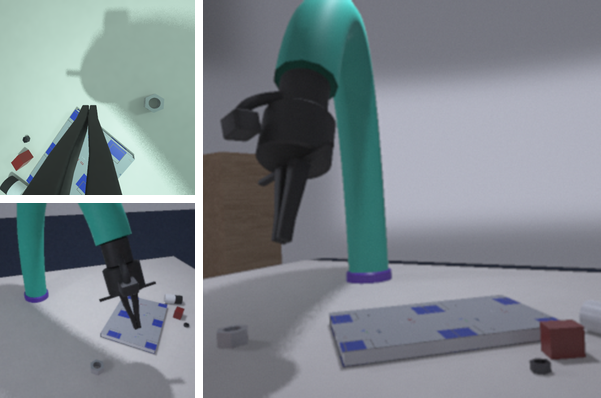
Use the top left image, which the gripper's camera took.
Query: Judging from the image, how far is the battery located at (x=12, y=186) from the nut located at (x=159, y=103)? A rough figure will do. Spell it out.
Result: four hundred sixteen millimetres
Query: For this image, determine the depth of the nut located at (x=159, y=103). A rough figure will do. Spell it out.
Result: one hundred ninety-one millimetres
Query: Camera distance of the battery located at (x=12, y=186)? A rough figure will do. Spell it out.
Result: two hundred sixty-six millimetres
